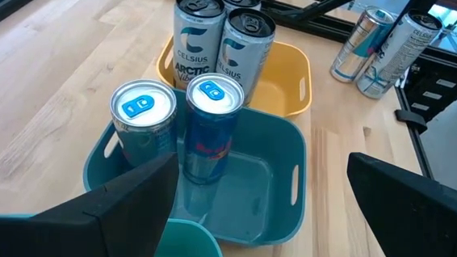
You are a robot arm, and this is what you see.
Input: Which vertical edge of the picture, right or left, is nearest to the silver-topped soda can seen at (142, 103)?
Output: Left
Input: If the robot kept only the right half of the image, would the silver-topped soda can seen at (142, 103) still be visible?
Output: No
